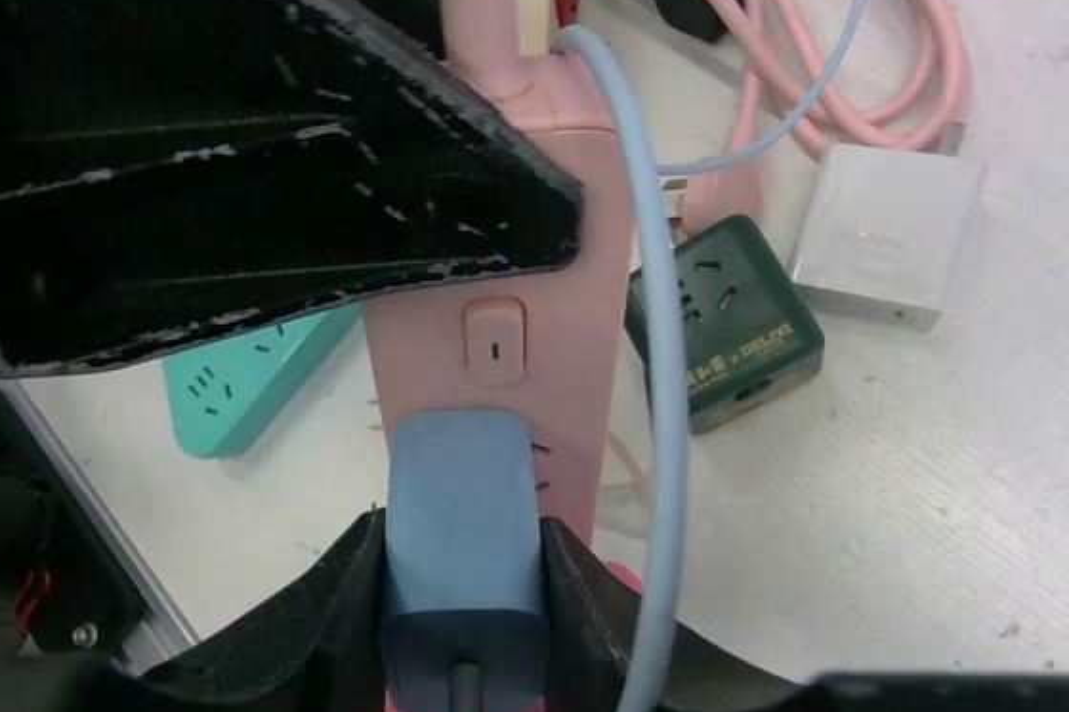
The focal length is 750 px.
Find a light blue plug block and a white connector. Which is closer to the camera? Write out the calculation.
Light blue plug block: at (231, 384), depth ≈ 37.0 cm
White connector: at (888, 216), depth ≈ 26.6 cm
Comparison: 26.6 < 37.0
Answer: white connector
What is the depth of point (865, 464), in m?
0.285
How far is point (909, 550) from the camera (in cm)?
27.6
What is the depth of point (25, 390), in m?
0.476
